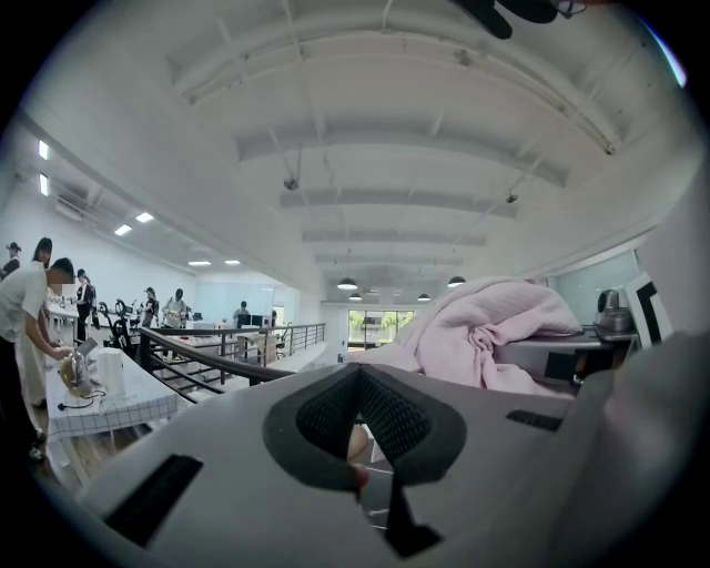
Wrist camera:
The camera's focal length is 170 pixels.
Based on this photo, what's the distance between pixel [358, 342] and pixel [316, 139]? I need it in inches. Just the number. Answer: 245.8
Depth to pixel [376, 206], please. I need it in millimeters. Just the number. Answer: 3497
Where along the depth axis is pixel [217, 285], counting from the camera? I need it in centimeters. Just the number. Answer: 449.5
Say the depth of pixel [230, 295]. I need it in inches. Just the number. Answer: 176.8
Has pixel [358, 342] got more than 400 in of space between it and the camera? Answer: nope
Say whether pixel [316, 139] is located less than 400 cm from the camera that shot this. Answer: yep
